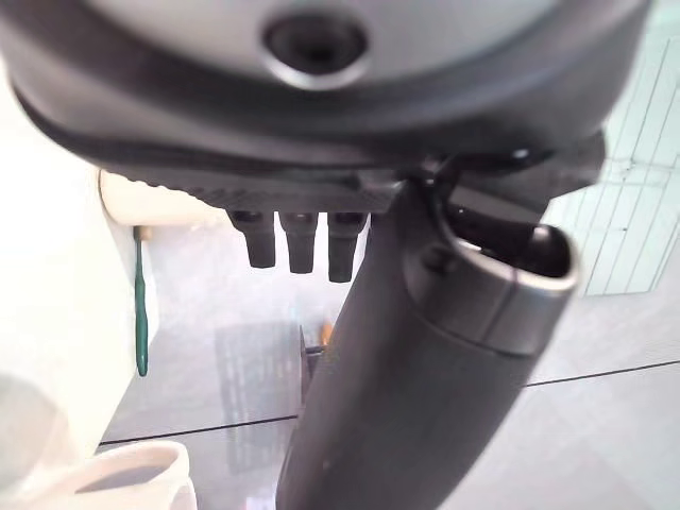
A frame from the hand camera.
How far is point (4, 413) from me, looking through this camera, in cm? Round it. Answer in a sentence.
Judging by eye, point (4, 413) is 19 cm from the camera.
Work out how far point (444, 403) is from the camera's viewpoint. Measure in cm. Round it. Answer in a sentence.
From the lens, point (444, 403) is about 6 cm away.
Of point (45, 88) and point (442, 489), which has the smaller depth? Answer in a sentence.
Between point (45, 88) and point (442, 489), the one closer to the camera is point (45, 88).
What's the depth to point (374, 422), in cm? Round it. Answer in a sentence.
In camera coordinates, point (374, 422) has a depth of 7 cm.
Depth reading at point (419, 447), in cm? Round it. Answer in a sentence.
Seen from the camera, point (419, 447) lies at a depth of 7 cm.
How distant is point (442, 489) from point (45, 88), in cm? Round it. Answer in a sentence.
A string stretched from point (45, 88) to point (442, 489) would measure 10 cm.
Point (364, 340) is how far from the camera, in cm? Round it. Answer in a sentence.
Relative to the camera, point (364, 340) sits at a depth of 7 cm.
